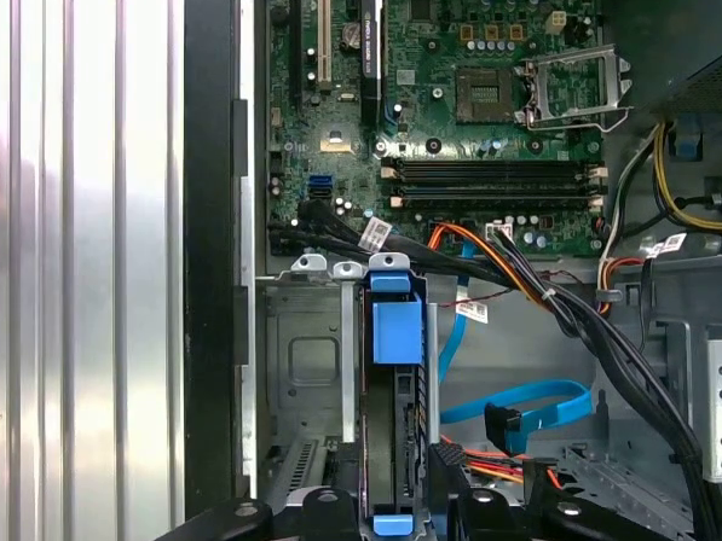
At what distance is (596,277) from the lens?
35.1 cm

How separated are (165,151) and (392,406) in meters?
0.273

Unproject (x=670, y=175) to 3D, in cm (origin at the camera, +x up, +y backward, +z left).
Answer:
(7.3, -36.2, -23.6)

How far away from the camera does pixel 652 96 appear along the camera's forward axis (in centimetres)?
30.5

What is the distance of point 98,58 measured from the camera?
37.1cm

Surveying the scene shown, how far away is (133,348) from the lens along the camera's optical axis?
0.360m

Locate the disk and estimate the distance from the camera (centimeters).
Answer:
(396, 335), 20.4 centimeters

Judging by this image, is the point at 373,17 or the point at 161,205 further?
the point at 161,205

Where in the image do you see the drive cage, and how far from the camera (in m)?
(304, 360), 0.357 m

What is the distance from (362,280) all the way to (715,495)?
7.58 inches

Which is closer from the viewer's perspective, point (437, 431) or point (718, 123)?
point (437, 431)

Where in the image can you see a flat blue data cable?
(526, 408)

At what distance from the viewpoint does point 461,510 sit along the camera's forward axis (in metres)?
0.109

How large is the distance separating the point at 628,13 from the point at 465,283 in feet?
0.731

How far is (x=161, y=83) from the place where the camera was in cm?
37.1

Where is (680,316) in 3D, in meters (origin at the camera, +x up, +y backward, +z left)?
(-0.026, -0.268, -0.182)

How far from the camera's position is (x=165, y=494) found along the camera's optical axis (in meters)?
0.355

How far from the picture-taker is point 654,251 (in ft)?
0.934

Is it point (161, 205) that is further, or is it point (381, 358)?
point (161, 205)

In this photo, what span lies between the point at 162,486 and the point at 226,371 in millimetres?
229
